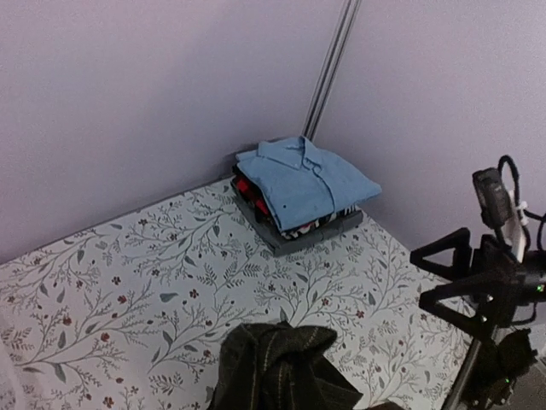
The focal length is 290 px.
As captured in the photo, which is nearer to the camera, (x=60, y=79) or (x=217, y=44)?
(x=60, y=79)

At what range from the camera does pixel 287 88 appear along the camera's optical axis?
0.695m

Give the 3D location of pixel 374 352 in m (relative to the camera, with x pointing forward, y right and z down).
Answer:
(0.460, 0.189, 0.275)

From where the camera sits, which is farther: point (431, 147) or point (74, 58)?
point (431, 147)

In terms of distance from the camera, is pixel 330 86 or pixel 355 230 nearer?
pixel 355 230

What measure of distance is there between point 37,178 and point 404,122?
789 millimetres

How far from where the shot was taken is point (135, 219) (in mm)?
561

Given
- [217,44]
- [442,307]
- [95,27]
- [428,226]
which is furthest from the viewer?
[428,226]

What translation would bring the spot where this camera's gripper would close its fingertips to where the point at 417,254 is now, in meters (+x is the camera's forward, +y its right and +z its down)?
(0.212, 0.171, 0.011)

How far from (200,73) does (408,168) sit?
53.6 centimetres

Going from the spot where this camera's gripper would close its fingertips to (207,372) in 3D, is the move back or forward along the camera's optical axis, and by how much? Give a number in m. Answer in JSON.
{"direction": "forward", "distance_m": 0.287}

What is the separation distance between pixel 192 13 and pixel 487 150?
0.648 meters

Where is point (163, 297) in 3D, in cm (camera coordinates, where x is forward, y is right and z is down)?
(45.5, -18.2, 16.4)

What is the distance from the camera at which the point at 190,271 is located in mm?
508

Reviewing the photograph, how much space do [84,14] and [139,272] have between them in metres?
0.430

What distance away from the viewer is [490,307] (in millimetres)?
185

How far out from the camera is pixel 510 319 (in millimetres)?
186

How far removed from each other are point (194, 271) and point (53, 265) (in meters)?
0.276

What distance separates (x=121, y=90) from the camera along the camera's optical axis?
0.412m

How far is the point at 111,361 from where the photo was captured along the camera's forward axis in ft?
1.142

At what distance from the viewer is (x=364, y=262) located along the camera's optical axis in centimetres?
62.0

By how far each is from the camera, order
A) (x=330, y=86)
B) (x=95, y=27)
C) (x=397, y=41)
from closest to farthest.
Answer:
1. (x=95, y=27)
2. (x=397, y=41)
3. (x=330, y=86)

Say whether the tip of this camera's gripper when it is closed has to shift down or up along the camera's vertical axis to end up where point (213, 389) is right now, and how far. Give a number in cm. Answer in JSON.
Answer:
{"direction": "down", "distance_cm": 22.5}

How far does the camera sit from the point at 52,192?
421 millimetres

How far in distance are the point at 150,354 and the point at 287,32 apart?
26.48 inches

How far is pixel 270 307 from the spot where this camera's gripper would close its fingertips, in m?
0.419

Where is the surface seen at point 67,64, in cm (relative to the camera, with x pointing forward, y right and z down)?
(32.0, -29.5, -19.9)
